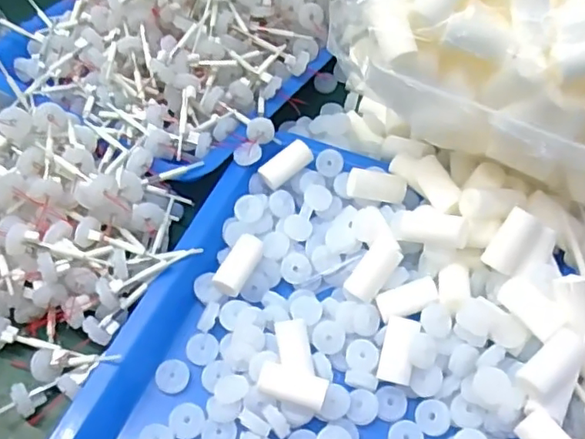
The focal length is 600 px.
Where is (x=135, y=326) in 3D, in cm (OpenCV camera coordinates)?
(-9.8, 6.6, 37.5)

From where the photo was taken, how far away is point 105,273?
395mm

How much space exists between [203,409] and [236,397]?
0.021 m

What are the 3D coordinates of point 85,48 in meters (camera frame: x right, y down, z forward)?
(-0.168, -0.138, 0.486)

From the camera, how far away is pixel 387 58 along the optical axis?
34.3 centimetres

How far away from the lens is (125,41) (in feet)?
1.559

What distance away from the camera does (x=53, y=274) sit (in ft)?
1.254

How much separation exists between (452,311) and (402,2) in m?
0.189

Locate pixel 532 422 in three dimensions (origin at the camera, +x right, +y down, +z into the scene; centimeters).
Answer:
(12.7, 10.7, 31.8)

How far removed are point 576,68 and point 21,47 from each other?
471 mm

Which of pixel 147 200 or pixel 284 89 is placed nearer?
pixel 147 200

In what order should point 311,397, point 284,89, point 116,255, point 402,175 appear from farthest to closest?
point 284,89 > point 402,175 > point 116,255 > point 311,397

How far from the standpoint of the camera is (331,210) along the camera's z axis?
452 mm

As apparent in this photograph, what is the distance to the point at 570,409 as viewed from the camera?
344 millimetres

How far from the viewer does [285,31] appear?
510mm

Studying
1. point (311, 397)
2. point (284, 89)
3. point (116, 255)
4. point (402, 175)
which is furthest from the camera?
point (284, 89)

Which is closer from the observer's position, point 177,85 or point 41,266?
point 41,266

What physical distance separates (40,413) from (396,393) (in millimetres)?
221

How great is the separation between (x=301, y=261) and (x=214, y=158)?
10.5 cm

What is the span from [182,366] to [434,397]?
0.523 feet

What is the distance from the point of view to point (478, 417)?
1.177 feet

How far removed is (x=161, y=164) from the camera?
0.445 metres

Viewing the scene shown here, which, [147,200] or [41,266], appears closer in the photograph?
[41,266]
